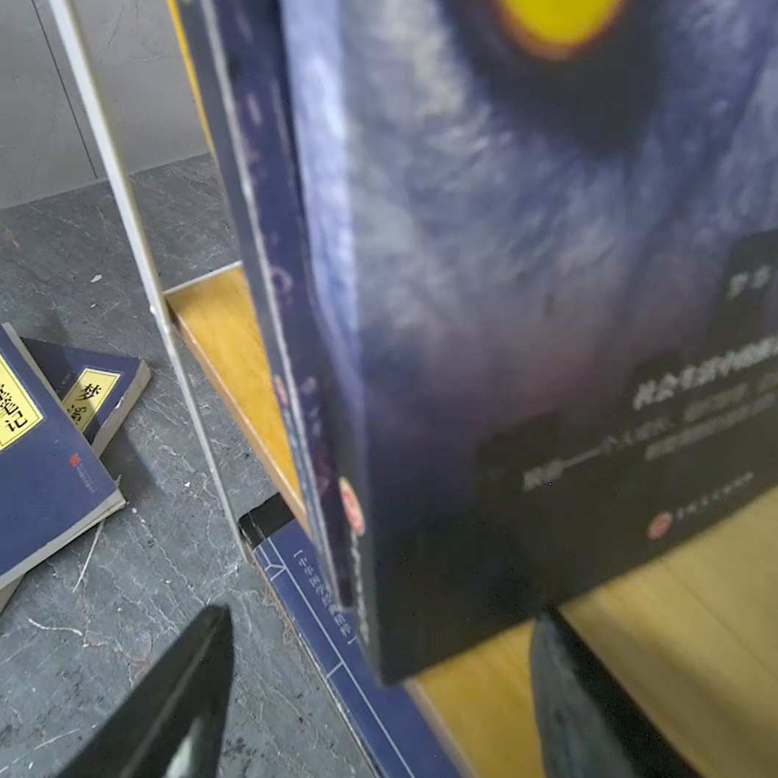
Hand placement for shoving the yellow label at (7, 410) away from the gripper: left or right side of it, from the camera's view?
right
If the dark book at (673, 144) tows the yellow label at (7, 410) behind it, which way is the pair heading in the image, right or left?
right
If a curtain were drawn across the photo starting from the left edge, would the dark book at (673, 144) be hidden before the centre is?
no
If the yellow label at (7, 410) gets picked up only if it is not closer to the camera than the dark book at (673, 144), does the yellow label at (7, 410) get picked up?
yes
